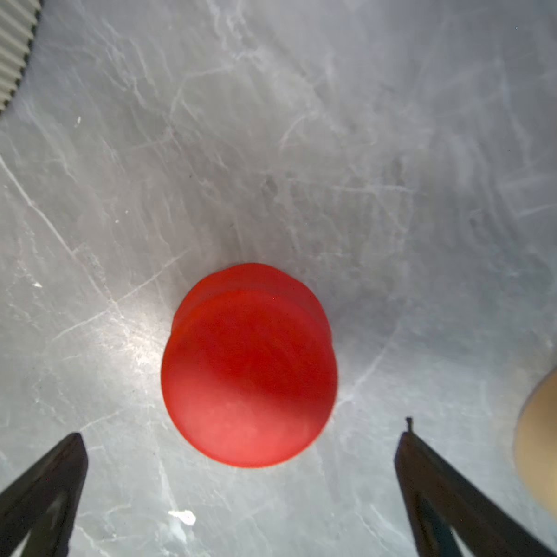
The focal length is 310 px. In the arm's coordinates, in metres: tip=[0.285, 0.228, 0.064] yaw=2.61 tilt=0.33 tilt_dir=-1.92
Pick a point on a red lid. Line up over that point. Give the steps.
Red lid: at (248, 366)
Where the gripper would land: (246, 416)
Gap right in the image ≈ 0.002 m
Gap up in the image ≈ 0.017 m
Image right, in the arm's axes = (cos(yaw), sin(yaw)) = (cos(2.61), sin(2.61)) = (-0.862, 0.507)
Image up, in the arm's axes = (-sin(yaw), cos(yaw)) = (-0.507, -0.862)
Move = gap right * image right + gap up * image up = 0.002 * (-0.862, 0.507) + 0.017 * (-0.507, -0.862) = (-0.010, -0.014) m
Target = tip + move = (0.285, 0.228) + (-0.010, -0.014) = (0.275, 0.214) m
Distance to move = sqrt((-0.010)^2 + (-0.014)^2) = 0.017 m
Already lined up (within 0.02 m)? 0.017 < 0.02, so yes
